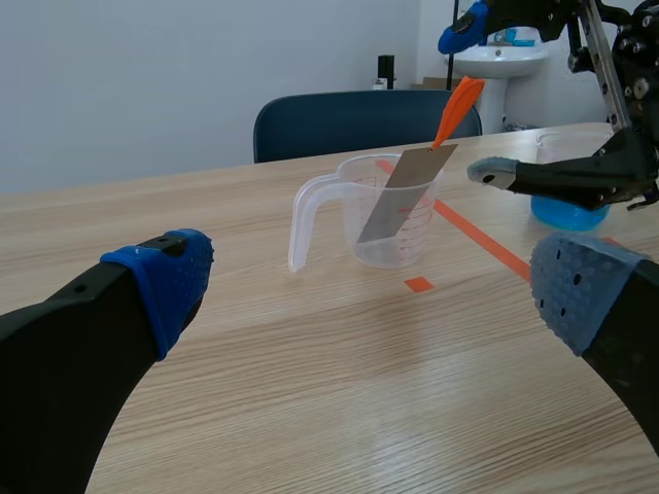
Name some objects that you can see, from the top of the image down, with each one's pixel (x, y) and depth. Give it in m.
1. white sink: [496, 65], 2.156 m
2. dark blue chair: [303, 126], 0.753 m
3. clear blue plastic cup: [555, 146], 0.463 m
4. clear plastic measuring cup: [359, 182], 0.403 m

